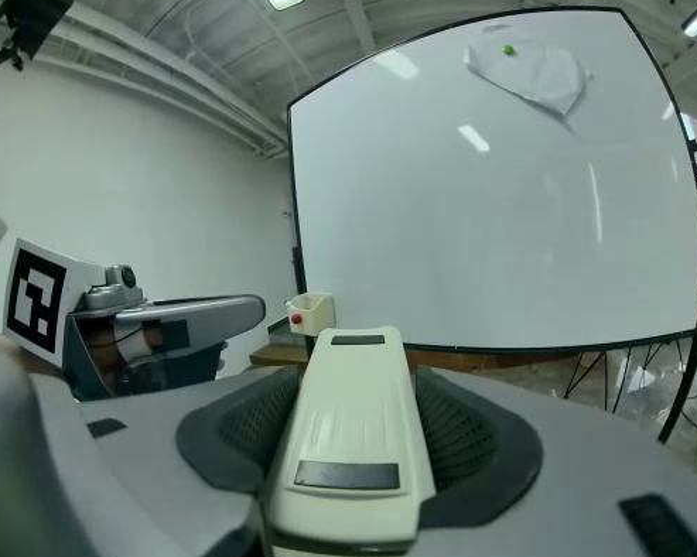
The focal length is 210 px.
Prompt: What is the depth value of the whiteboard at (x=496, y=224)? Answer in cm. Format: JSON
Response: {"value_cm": 41.3}

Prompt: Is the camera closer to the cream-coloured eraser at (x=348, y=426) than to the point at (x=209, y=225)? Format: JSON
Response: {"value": true}

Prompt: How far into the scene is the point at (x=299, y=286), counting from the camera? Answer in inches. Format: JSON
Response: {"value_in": 30.7}

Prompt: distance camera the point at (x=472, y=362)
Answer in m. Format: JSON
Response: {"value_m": 1.593}

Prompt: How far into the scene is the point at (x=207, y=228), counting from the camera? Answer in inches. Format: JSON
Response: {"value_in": 69.4}

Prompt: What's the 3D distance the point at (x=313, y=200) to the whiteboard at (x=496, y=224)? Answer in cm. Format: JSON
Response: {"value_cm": 55.1}

